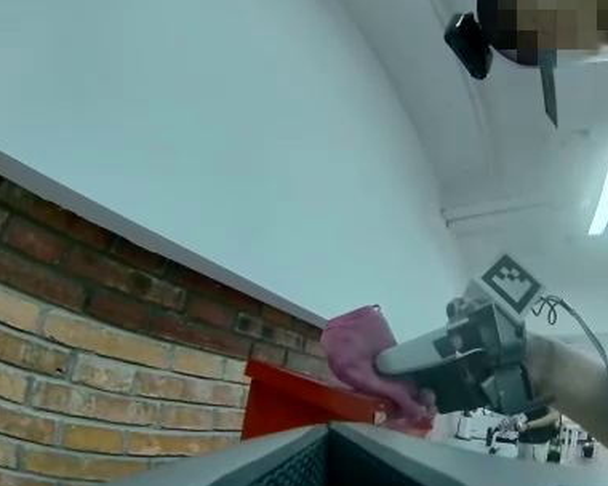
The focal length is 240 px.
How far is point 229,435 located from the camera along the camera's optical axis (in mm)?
437

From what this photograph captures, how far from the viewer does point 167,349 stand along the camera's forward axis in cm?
41.1

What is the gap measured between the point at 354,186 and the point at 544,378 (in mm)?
758

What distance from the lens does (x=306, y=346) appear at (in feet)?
2.26

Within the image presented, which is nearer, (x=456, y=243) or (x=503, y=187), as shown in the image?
(x=503, y=187)

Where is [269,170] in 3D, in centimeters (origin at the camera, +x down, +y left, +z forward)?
(-15.8, 7.4, 53.3)

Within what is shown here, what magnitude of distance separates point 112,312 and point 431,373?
0.49 metres

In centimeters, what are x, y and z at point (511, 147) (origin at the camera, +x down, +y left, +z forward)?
(-90.1, -167.5, 162.4)

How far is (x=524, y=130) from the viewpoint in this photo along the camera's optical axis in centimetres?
146.8

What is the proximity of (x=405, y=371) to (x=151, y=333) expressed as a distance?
1.449 feet

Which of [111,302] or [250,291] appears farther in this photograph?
[250,291]

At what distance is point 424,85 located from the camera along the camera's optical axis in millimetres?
1555

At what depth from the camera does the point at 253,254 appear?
1.503 ft

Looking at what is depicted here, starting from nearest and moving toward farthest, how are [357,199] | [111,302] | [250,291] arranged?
1. [111,302]
2. [250,291]
3. [357,199]

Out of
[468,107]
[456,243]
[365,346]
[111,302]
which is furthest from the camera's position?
[456,243]

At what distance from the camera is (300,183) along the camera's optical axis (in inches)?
23.79

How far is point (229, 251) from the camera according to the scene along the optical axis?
0.42 m

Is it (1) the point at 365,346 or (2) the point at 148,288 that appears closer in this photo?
(1) the point at 365,346

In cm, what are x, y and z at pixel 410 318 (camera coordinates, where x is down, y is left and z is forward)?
(35.9, -52.2, 106.7)

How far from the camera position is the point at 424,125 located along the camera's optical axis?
1802 millimetres

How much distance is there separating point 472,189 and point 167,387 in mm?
2689

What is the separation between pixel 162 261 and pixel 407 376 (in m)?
0.47

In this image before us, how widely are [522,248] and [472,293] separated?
293.1 centimetres
